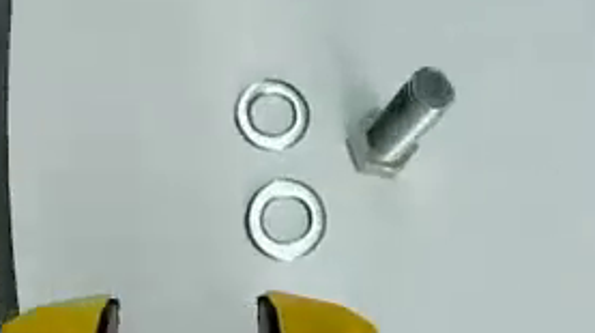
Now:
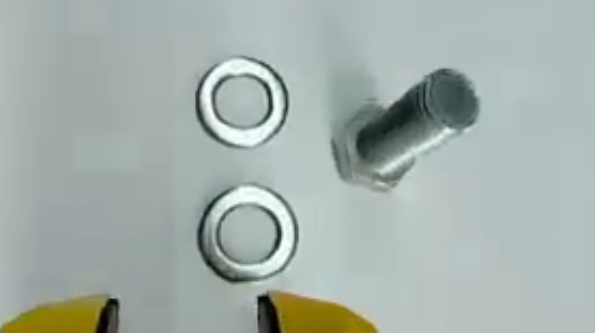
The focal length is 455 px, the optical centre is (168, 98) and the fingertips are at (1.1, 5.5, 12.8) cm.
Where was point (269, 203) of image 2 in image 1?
[300, 193]
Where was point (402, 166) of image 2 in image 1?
[404, 152]
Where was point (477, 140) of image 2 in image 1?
[473, 127]
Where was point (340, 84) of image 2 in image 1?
[351, 98]
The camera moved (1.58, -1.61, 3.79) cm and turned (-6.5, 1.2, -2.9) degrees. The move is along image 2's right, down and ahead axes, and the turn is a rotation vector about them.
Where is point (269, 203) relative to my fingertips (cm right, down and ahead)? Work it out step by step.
In image 1: (300, 193)
Lens distortion: small
Without the rotation = (300, 193) rotated by (6.5, -1.2, 2.9) degrees = (284, 146)
Shift in y = 146 - 203 = -57 px
Pixels from centre = 146 - 98 = 48 px
Depth = (focal length * move down - pixels from centre * move ahead) / shift = (455 * (-1.61) - 48 * 3.79) / (-57) = (-732.55 - 181.92) / (-57) = -914.47 / (-57) = 16.0 cm
Right of the camera ~ 3.7 cm
Down from the camera ~ 3.8 cm
Offset = (right, down, depth) - fingertips = (3.7, 3.8, 16.0) - (1.1, 5.5, 12.8) = (2.6, -1.7, 3.2) cm
Would closing now pinch that exact spot? no
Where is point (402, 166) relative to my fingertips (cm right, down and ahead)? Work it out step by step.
In image 1: (404, 152)
Lens distortion: large, but it has little effect on this depth
Without the rotation = (404, 152) rotated by (6.5, -1.2, 2.9) degrees = (388, 111)
Shift in y = 111 - 166 = -55 px
Pixels from centre = 111 - 98 = 13 px
Depth = (focal length * move down - pixels from centre * move ahead) / shift = (455 * (-1.61) - 13 * 3.79) / (-55) = (-732.55 - 49.27) / (-55) = -781.82 / (-55) = 14.2 cm
Right of the camera ~ 8.2 cm
Down from the camera ~ 2.4 cm
Offset = (right, down, depth) - fingertips = (8.2, 2.4, 14.2) - (1.1, 5.5, 12.8) = (7.1, -3.1, 1.4) cm
Would closing now pinch that exact spot? no
